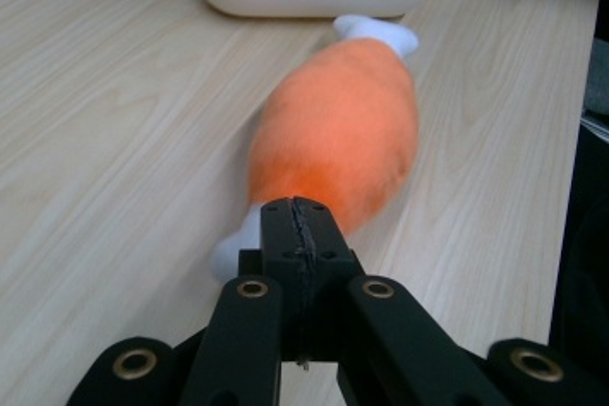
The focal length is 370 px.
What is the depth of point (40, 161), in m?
0.187
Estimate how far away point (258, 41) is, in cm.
24.8
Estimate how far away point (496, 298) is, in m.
0.184
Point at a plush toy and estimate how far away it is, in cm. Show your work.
Location: (335, 137)
Endpoints: (255, 133), (401, 184)
Size in the image = sqrt((401 - 255)^2 + (184 - 133)^2) = 155 px
Physical size ≈ 7.1 cm
Distance = focal length * physical size / size in the image = 370 * 7.1 / 155 = 16.9 cm
